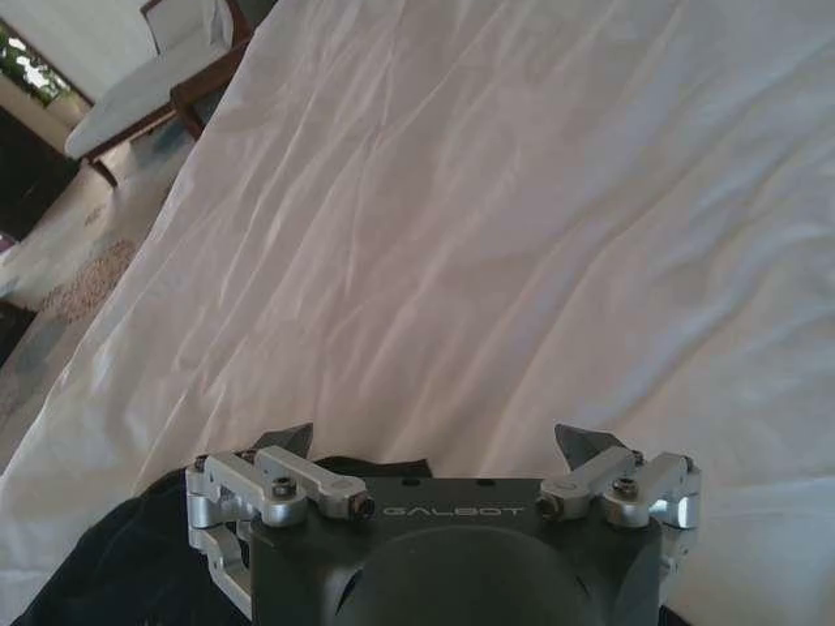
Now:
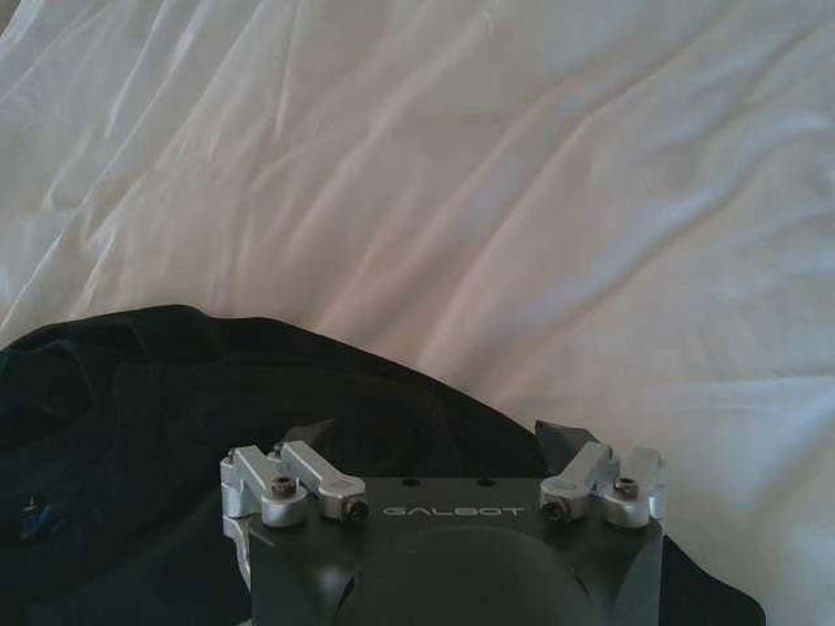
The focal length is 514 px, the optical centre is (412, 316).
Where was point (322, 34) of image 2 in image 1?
[379, 207]
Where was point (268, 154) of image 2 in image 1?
[340, 310]
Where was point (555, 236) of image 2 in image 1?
[583, 359]
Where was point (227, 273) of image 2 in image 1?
[312, 415]
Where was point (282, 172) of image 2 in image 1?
[352, 325]
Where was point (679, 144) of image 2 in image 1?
[686, 263]
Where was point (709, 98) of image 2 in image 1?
[708, 220]
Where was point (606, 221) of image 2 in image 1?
[627, 340]
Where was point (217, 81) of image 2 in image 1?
[300, 254]
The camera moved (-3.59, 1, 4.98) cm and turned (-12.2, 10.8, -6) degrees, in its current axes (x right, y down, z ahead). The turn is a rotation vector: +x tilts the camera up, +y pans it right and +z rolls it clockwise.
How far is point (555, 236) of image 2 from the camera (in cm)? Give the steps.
Match in image 1: (583, 359)
Lens distortion: small
Without the rotation = (583, 359) rotated by (12.2, -10.8, 6) degrees = (481, 262)
Parallax in x = 481 − 555 = -74 px
Pixels from centre = 481 − 412 = 69 px
Depth = (focal length × move right − pixels from centre × move ahead) / parallax = (514 × (-3.59) − 69 × 4.98) / (-74) = (-1845.26 − 343.62) / (-74) = -2188.88 / (-74) = 29.6 cm
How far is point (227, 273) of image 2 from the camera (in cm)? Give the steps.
Match in image 1: (312, 415)
Lens distortion: small
Without the rotation = (312, 415) rotated by (12.2, -10.8, 6) degrees = (204, 290)
Parallax in x = 204 − 227 = -23 px
Pixels from centre = 204 − 412 = -208 px
Depth = (focal length × move right − pixels from centre × move ahead) / parallax = (514 × (-3.59) − (-208) × 4.98) / (-23) = (-1845.26 − (-1035.84)) / (-23) = -809.42 / (-23) = 35.2 cm
